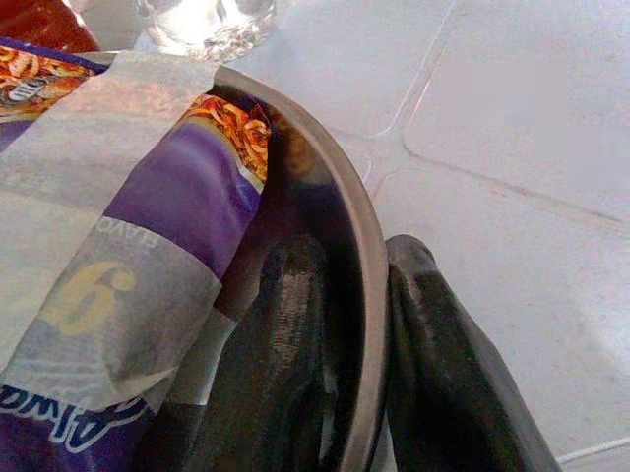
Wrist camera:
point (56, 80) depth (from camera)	12.5 centimeters.
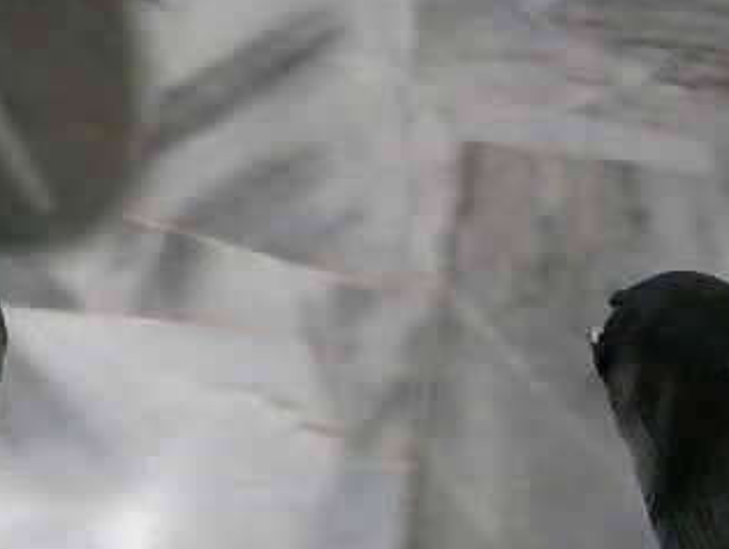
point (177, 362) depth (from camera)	89.8 centimeters.
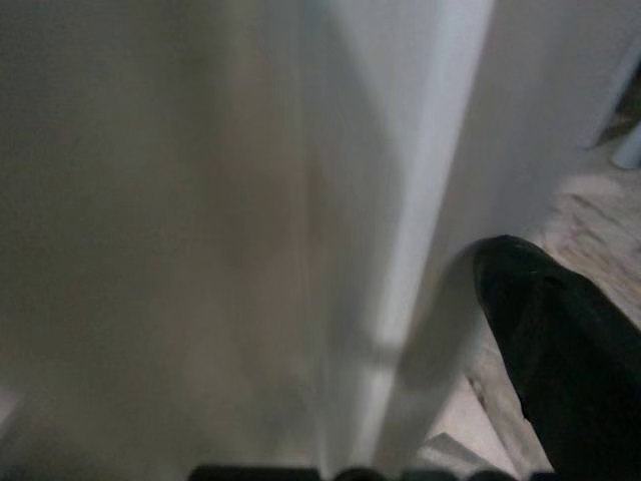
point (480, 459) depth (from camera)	73.9 centimeters.
